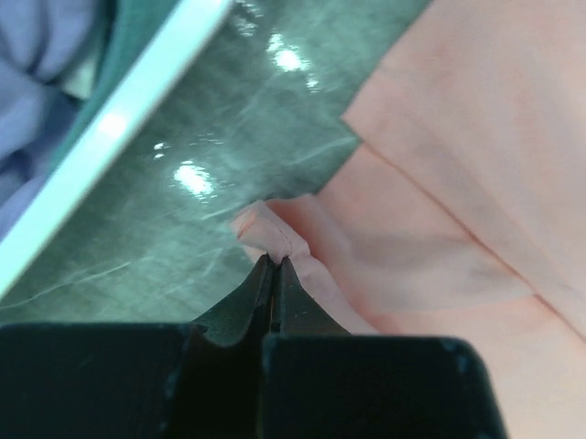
The picture puts the point at (356,142) at a depth of 7 inches.
From the look of it, the point at (537,258) is 8 inches from the camera.
The depth of the point at (232,150) is 7 inches.
The distance of the point at (276,88) from the point at (273,201) is about 2 inches.
The camera depth at the point at (273,201) is 8 inches.
The range from the camera to the point at (276,88) is 7 inches.
